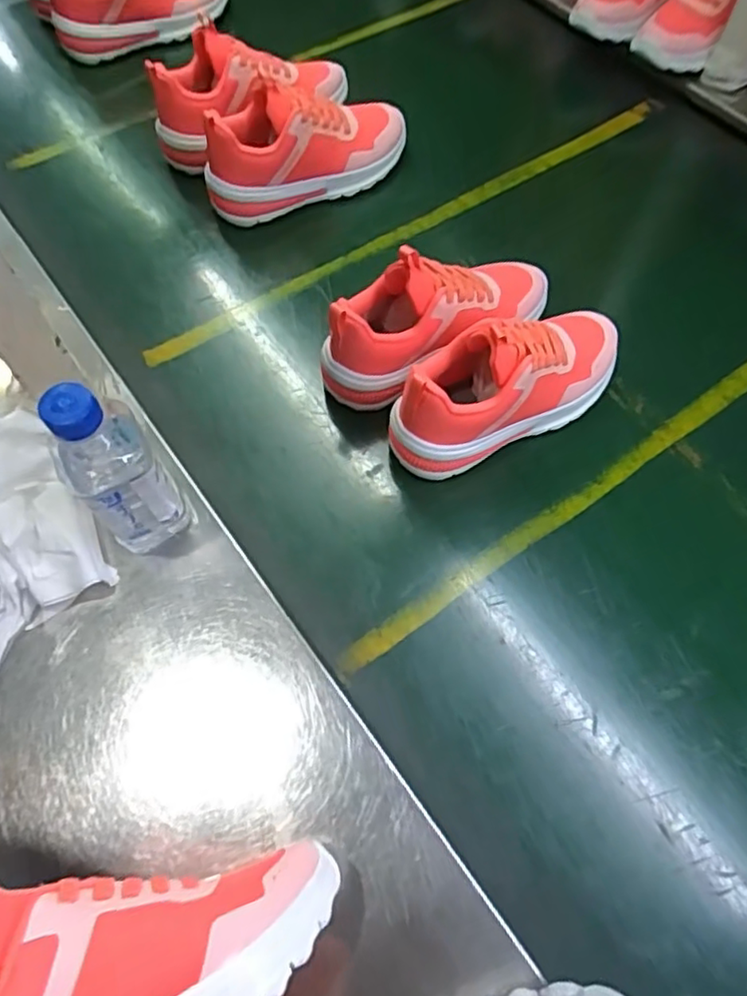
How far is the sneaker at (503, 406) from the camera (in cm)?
54.1
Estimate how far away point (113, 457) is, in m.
0.41
